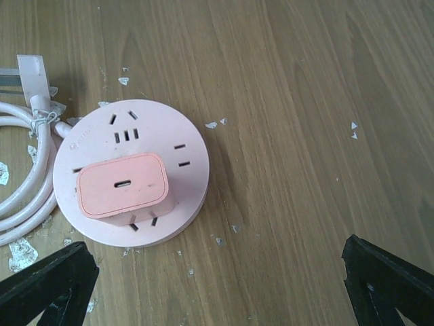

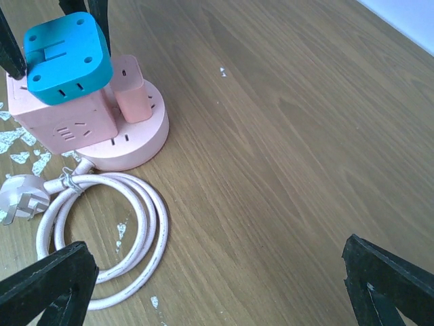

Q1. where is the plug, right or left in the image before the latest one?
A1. left

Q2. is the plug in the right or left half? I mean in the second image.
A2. left

